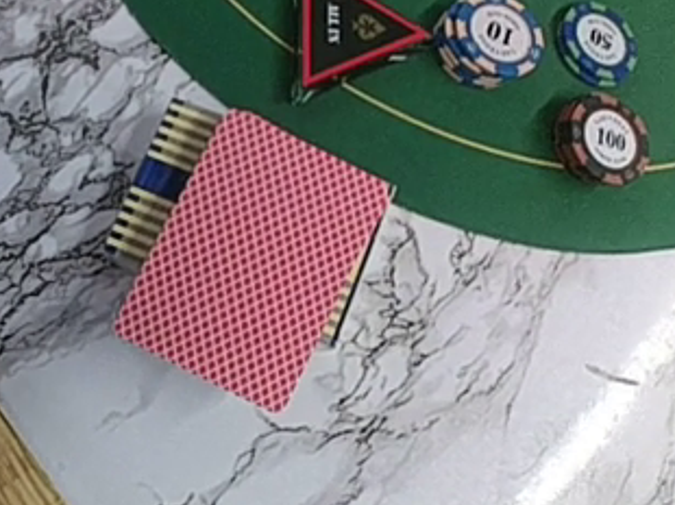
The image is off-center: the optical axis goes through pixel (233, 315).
In the camera's frame, with x right, y down, z forward, what is the (x, y, z) position of the red-backed card deck in inches?
Answer:
0.6, -1.3, 9.7
Determine the 3D coordinates of the dark red-edged triangle in the camera frame, defined as x right, y down, z forward, and express them in inches.
Answer:
1.8, -4.6, 11.1
